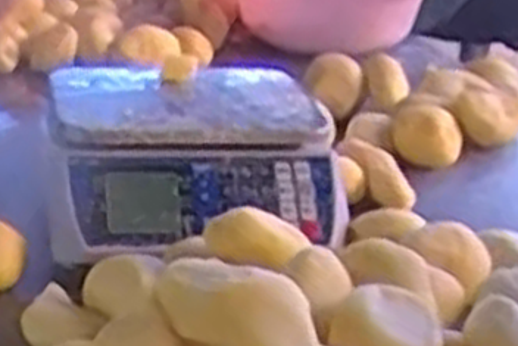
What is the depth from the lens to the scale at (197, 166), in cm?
95.1
